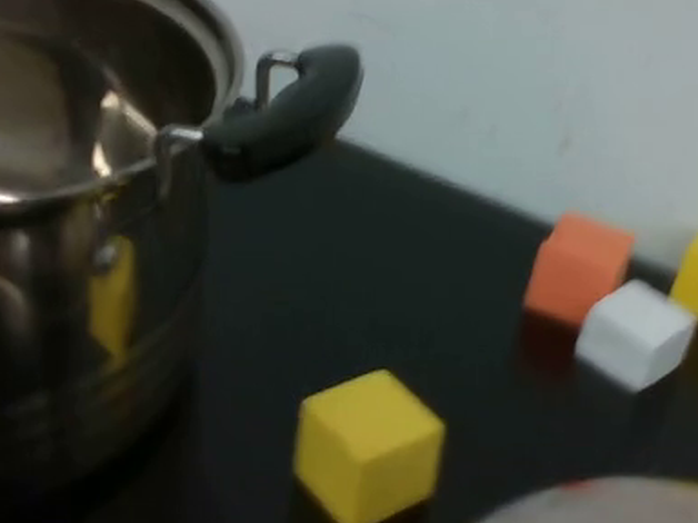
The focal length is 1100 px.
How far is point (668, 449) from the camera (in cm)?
43.7
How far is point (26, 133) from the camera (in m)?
0.468
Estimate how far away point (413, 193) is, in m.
0.581
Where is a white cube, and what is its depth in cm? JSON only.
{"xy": [635, 333], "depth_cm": 45.9}
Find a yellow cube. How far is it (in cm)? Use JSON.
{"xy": [369, 442], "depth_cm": 35.8}
